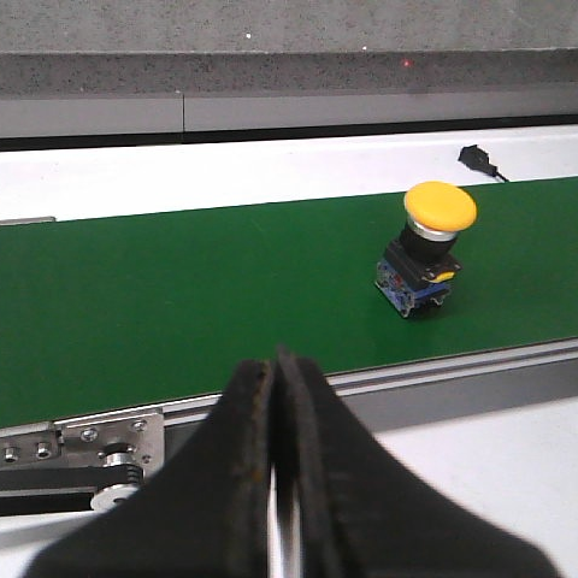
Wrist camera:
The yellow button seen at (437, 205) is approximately 3.7 cm in width.
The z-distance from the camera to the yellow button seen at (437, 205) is 30.7 cm.
